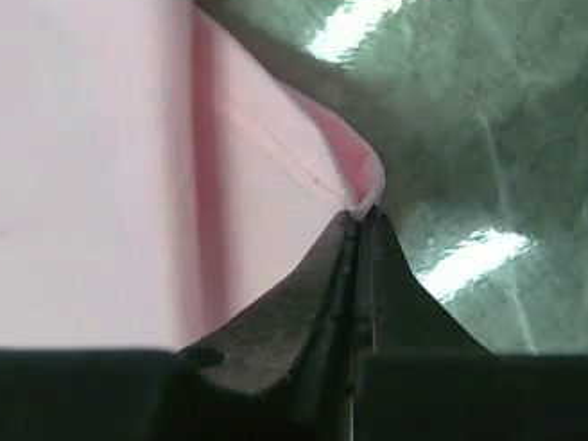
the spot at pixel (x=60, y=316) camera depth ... 23 cm
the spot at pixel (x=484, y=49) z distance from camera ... 13 cm
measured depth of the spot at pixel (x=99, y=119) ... 19 cm
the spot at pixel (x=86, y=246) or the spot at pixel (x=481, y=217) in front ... the spot at pixel (x=481, y=217)
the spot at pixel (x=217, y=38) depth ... 16 cm
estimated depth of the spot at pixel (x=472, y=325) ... 16 cm
